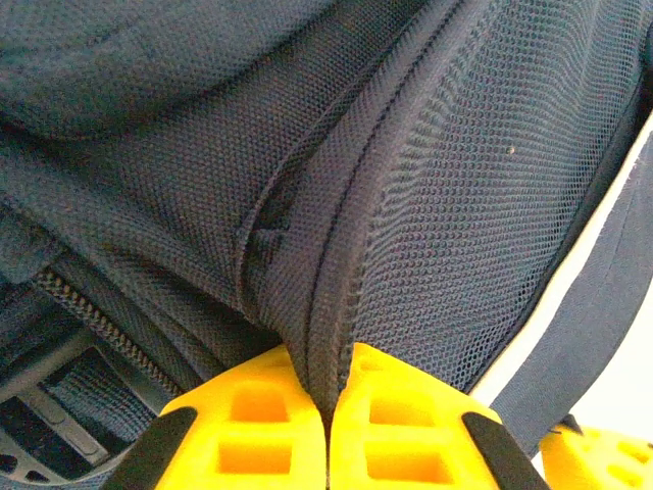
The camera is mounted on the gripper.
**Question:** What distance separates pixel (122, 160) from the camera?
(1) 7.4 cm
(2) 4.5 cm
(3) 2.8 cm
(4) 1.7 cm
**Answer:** (1)

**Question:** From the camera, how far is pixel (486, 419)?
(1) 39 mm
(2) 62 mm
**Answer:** (2)

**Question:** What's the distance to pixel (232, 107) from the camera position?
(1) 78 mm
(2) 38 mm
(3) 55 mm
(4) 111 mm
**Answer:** (1)

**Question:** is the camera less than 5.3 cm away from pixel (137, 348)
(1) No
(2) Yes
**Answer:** (1)

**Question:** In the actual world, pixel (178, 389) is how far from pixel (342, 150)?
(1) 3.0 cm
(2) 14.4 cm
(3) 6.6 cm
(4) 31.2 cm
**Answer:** (3)

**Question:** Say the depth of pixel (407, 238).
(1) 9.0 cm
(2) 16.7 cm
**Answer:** (1)

